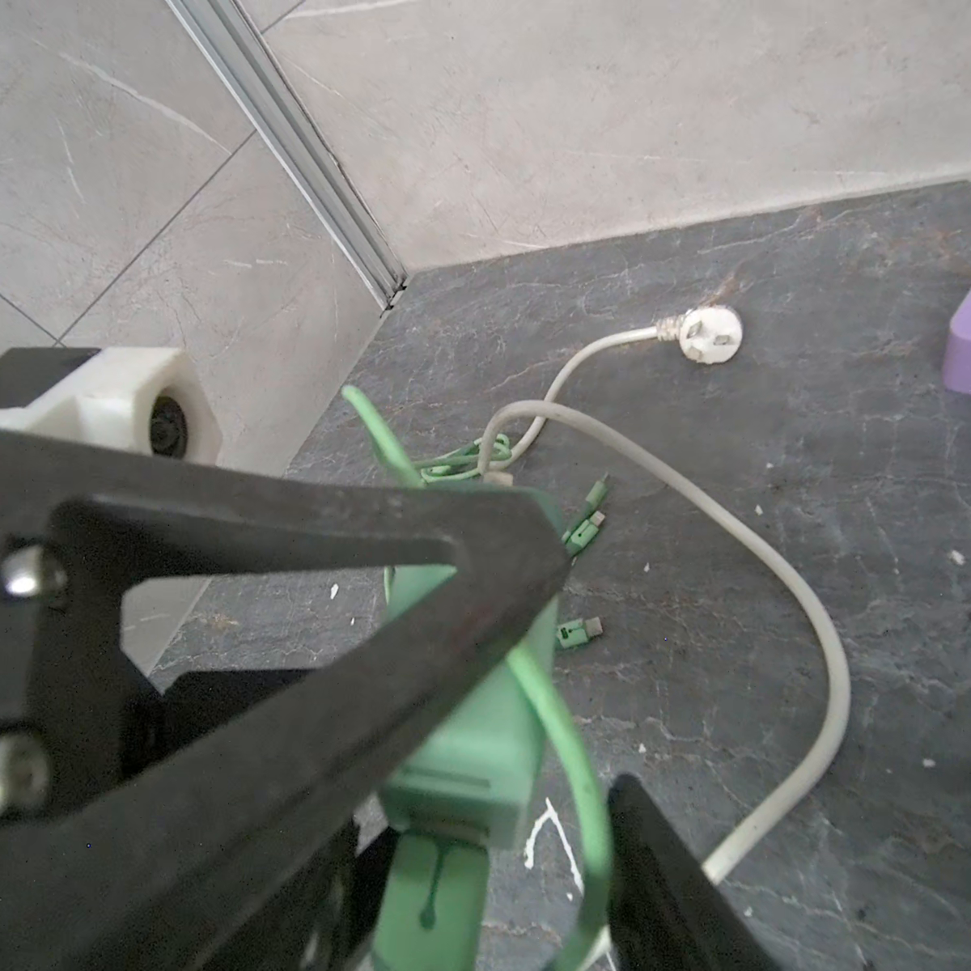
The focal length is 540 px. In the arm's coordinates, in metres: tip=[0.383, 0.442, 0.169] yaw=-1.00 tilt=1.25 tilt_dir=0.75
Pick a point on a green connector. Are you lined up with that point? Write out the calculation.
Green connector: pixel (434, 891)
Going straight down, the gripper lands at: (677, 907)
Offset right in the image ≈ 0.000 m
Offset up in the image ≈ -0.014 m (measured parallel to the ground, though from here the point appears above the landing spot)
Image right, in the arm's axes = (cos(yaw), sin(yaw)) = (cos(-1.00), sin(-1.00)) = (0.540, -0.841)
Image up, in the arm's axes = (-sin(yaw), cos(yaw)) = (0.841, 0.540)
Move = offset right × image right + offset up × image up = 0.000 × (0.540, -0.841) + (-0.014) × (0.841, 0.540) = (-0.012, -0.008) m
New position = tip + move = (0.383, 0.442) + (-0.012, -0.008) = (0.371, 0.434) m
Length of the move = √((-0.012)² + (-0.008)²) = 0.014 m
Lined up (within 0.02 m)? 0.014 < 0.02, so yes
